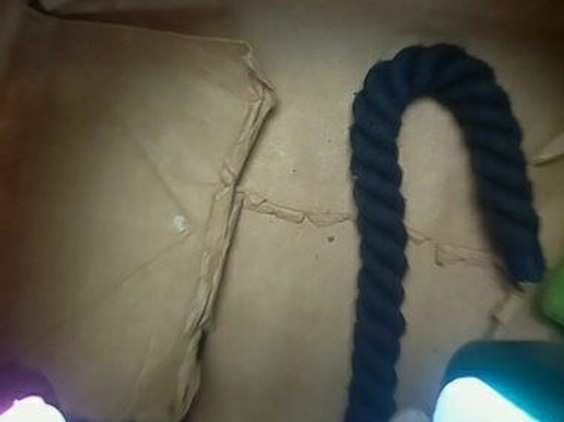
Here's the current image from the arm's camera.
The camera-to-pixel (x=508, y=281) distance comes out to 17 centimeters.
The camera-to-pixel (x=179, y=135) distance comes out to 18 centimeters.
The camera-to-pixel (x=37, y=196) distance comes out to 18 centimeters.
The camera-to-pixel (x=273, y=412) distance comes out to 17 centimeters.
